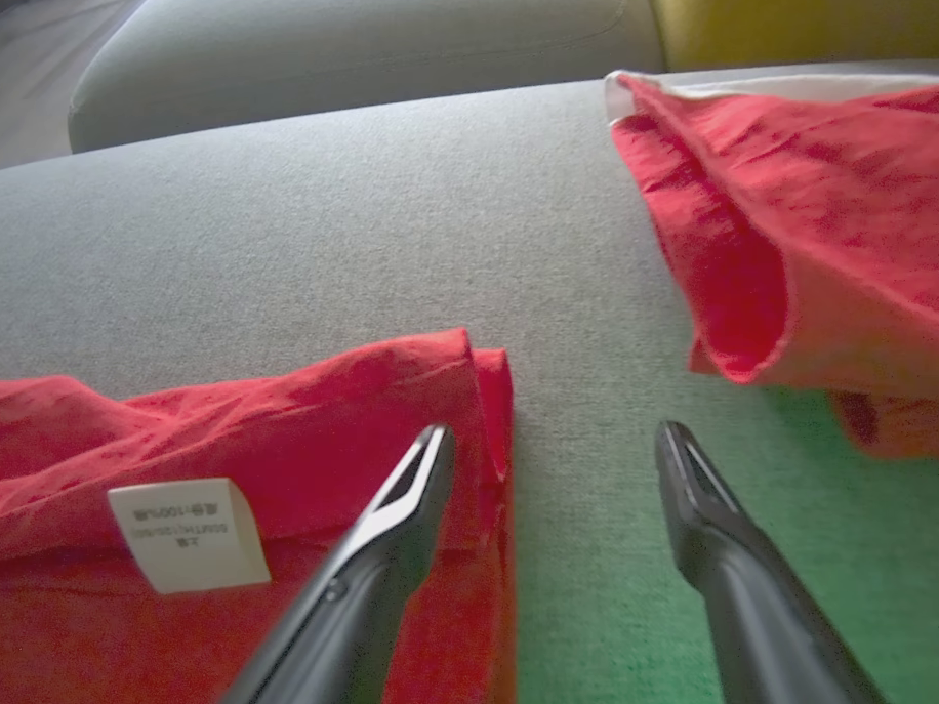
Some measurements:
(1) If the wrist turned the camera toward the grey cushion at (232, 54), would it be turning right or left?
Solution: Left
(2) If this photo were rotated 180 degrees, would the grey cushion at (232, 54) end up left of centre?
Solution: No
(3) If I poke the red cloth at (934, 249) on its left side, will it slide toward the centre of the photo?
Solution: No
